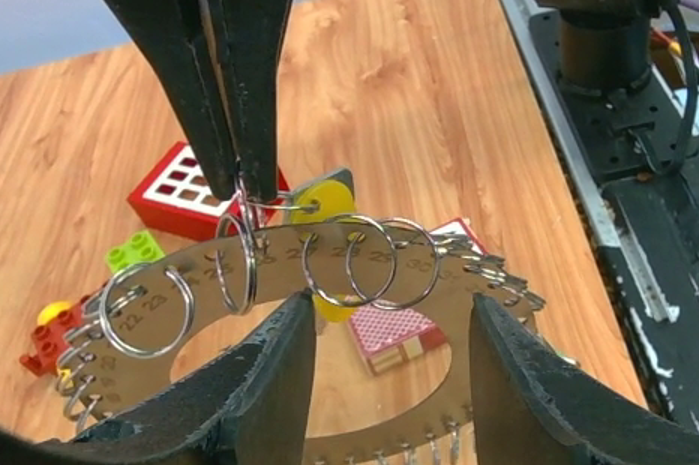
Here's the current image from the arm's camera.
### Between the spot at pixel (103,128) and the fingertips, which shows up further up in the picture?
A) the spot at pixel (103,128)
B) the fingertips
A

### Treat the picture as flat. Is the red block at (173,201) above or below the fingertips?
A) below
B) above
B

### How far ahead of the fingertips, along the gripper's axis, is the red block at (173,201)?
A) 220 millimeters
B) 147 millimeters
A

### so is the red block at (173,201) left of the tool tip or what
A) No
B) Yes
B

